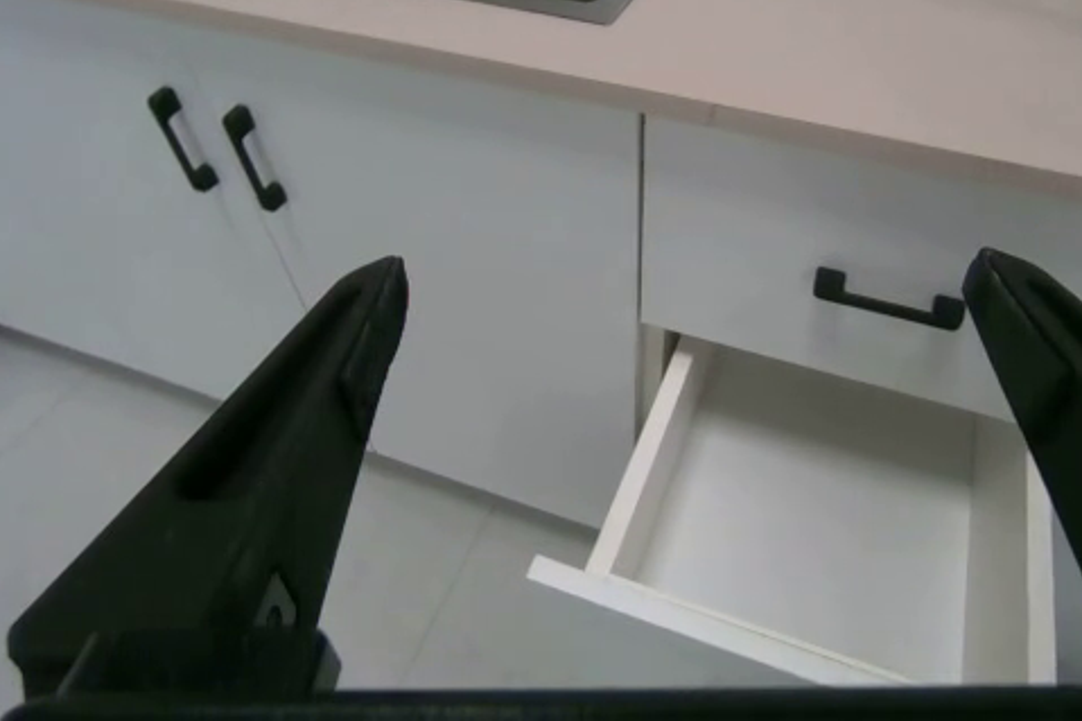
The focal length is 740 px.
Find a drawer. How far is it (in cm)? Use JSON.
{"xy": [825, 539], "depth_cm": 69.5}
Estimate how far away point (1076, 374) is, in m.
0.100
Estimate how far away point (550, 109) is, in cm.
50.2
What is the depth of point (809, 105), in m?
0.442
